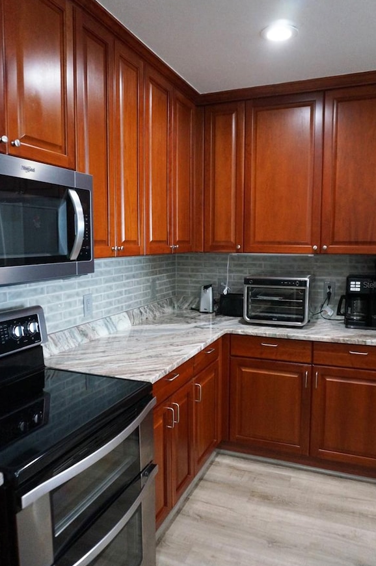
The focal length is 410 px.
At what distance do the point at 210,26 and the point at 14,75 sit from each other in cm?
101

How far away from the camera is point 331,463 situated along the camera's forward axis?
8.53 ft

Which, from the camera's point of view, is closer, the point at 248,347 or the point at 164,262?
the point at 248,347

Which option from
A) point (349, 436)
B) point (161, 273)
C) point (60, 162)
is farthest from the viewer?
point (161, 273)

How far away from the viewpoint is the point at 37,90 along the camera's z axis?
146 cm

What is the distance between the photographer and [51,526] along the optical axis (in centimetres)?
115

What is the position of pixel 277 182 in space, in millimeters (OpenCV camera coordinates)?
(607, -684, 2785)

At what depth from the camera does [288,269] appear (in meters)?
3.08

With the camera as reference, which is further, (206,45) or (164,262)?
(164,262)

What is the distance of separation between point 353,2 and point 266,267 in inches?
70.6

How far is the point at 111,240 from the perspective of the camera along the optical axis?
1.94 m

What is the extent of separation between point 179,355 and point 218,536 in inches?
36.9

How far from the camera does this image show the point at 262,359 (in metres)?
2.65

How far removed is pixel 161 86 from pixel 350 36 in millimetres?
1026

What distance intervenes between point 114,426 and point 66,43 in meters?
1.46

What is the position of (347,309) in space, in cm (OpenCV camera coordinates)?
(103, 17, 266)

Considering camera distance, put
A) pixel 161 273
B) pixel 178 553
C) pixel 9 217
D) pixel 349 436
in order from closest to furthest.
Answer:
pixel 9 217 < pixel 178 553 < pixel 349 436 < pixel 161 273

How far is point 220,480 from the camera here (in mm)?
2525

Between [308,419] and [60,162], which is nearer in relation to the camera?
[60,162]

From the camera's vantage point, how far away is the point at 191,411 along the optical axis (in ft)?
7.30

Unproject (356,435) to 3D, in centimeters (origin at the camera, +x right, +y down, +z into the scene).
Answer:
(102, 93, 249)

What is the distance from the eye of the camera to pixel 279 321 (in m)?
2.71

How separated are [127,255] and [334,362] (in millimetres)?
1412
